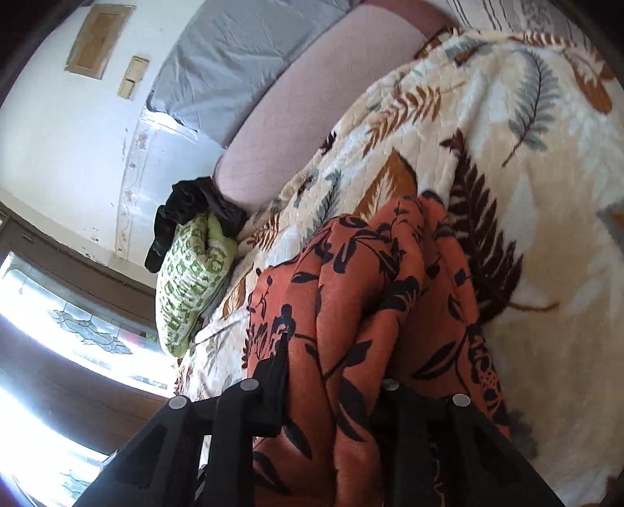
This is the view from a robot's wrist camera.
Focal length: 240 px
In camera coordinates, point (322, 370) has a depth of 9 cm.
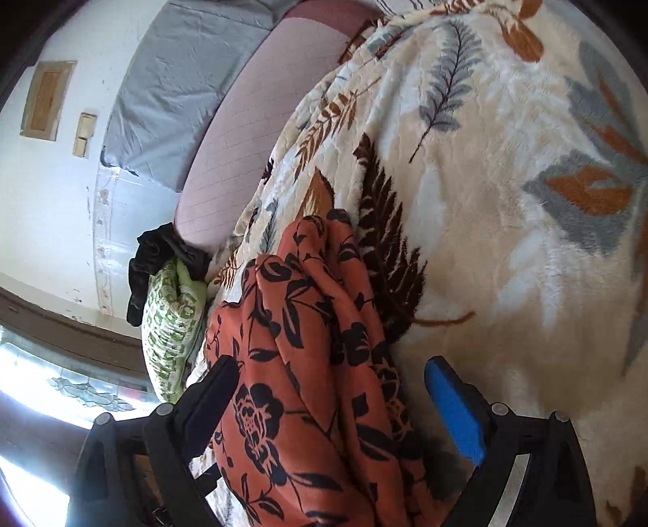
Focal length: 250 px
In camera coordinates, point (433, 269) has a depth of 14 cm.
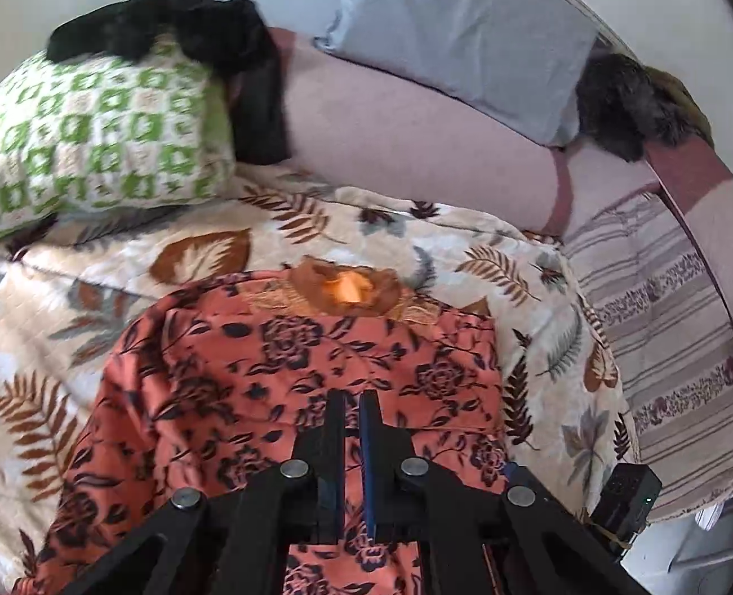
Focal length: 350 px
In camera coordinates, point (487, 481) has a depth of 39 cm.
